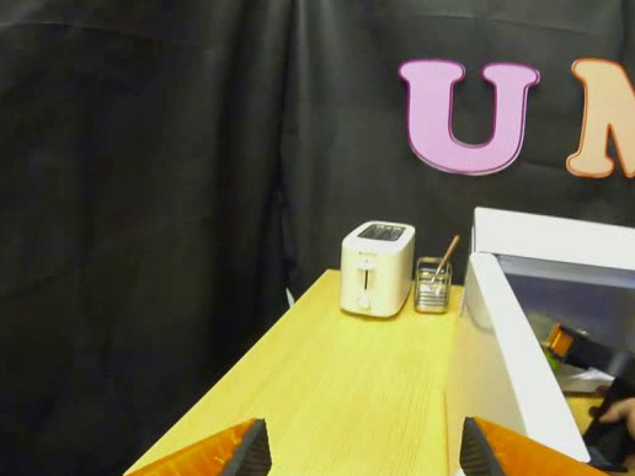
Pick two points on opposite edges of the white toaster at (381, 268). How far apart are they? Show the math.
True size ≈ 12.8 cm
Endpoints: (341, 267), (411, 270)
Size in pixels = √((411 - 341)² + (270 - 267)²) = 70 px
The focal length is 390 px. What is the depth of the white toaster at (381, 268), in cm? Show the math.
Distance from the camera = focal length · true size / size in pixels = 390 · 12.8 / 70 = 71.3 cm
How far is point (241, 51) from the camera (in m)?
0.682
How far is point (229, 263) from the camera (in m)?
0.787
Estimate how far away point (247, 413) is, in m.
0.454
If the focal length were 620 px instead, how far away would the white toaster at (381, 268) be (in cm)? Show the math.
Distance from the camera = focal length · true size / size in pixels = 620 · 12.8 / 70 = 113.4 cm
